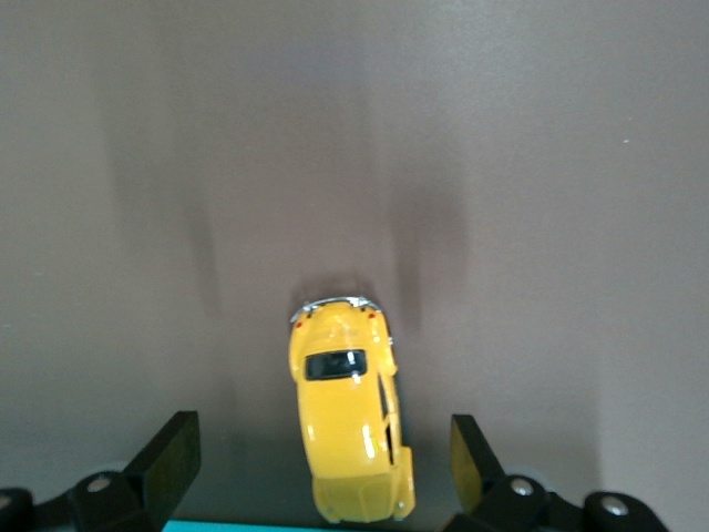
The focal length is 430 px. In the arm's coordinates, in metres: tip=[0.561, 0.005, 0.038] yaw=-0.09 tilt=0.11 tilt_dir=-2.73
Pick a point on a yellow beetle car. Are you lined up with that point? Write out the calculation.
Yellow beetle car: at (340, 357)
Where the gripper would land: (329, 420)
Gap right in the picture ≈ 0.004 m
Gap up in the picture ≈ 0.024 m
Picture right, in the arm's axes = (cos(yaw), sin(yaw)) = (cos(-0.09), sin(-0.09)) = (0.996, -0.090)
Picture up, in the arm's axes = (-sin(yaw), cos(yaw)) = (0.090, 0.996)
Move = gap right * picture right + gap up * picture up = 0.004 * (0.996, -0.090) + 0.024 * (0.090, 0.996) = (0.006, 0.024) m
New position = tip + move = (0.561, 0.005) + (0.006, 0.024) = (0.567, 0.029) m
Length of the move = sqrt(0.006^2 + 0.024^2) = 0.025 m
Lined up (within 0.02 m)? 0.025 >= 0.02, so no
